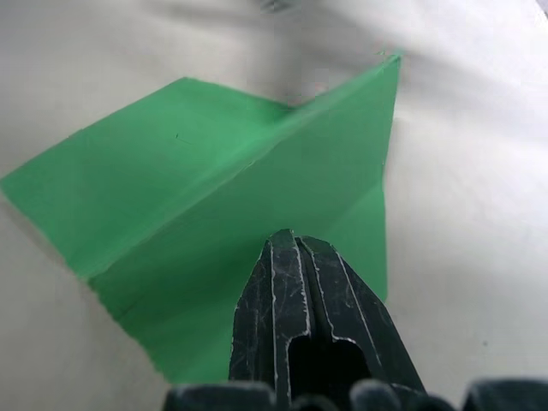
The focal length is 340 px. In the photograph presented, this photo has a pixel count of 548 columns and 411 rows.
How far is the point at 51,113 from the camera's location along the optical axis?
113 millimetres

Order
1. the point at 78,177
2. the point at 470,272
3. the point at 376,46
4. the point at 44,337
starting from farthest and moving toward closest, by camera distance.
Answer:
the point at 376,46, the point at 470,272, the point at 78,177, the point at 44,337

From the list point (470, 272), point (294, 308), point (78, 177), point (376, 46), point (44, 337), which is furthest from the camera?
point (376, 46)

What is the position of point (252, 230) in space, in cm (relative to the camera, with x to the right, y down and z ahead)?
(-0.7, 0.8, 10.2)

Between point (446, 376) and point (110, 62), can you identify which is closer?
point (446, 376)

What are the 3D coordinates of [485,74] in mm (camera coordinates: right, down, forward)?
(124, -76, 195)

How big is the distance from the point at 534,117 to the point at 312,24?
0.137 m

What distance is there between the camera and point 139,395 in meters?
0.082

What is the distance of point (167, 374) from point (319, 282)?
0.159 feet

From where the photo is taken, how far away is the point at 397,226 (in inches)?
4.96

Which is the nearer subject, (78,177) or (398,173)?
(78,177)

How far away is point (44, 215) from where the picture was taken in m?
0.096

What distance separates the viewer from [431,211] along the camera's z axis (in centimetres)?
13.4

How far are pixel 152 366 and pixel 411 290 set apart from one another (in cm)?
8.5

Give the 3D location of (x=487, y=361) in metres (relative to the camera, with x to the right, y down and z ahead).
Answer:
(0.071, 0.053, 0.111)

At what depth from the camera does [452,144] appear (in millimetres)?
157

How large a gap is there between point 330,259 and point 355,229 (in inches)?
2.05

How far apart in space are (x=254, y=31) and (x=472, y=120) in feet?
0.389

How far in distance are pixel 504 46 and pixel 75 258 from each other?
0.882 ft

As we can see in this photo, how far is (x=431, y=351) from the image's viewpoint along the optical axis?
10.7cm

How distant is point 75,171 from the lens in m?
0.104

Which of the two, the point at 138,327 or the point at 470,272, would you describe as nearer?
the point at 138,327

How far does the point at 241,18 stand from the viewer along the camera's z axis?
163 millimetres
